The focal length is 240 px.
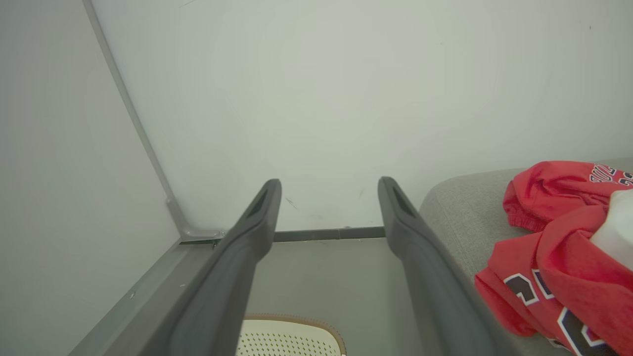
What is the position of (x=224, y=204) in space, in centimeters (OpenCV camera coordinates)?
(-37.8, 3.0, 99.8)

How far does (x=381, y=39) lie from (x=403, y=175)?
40.1 cm

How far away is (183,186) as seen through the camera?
3.253ft

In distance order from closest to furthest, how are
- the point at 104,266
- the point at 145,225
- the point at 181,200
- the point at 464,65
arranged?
the point at 464,65 → the point at 104,266 → the point at 145,225 → the point at 181,200

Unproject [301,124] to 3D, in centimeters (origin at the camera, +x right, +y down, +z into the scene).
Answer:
(-4.8, -23.4, 78.9)

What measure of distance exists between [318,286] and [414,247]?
30.80 inches

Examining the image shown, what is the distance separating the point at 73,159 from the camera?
0.672 metres

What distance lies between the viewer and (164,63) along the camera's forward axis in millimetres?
774

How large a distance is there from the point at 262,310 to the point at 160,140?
2.371ft

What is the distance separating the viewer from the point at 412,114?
711 millimetres

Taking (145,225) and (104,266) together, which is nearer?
(104,266)

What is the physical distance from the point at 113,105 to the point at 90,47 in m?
0.183

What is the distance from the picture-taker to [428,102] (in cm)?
68.5

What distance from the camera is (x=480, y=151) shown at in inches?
28.51

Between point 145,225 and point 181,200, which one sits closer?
point 145,225

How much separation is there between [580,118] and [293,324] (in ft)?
3.025

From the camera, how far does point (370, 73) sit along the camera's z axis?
0.678 meters

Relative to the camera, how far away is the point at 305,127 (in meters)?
0.790

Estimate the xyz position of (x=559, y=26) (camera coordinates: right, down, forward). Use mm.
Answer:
(573, -402, 537)

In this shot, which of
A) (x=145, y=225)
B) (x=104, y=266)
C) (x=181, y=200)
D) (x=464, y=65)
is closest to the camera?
(x=464, y=65)

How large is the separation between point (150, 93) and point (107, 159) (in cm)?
26.4

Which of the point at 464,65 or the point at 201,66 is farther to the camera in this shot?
the point at 201,66

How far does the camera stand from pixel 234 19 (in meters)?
0.677
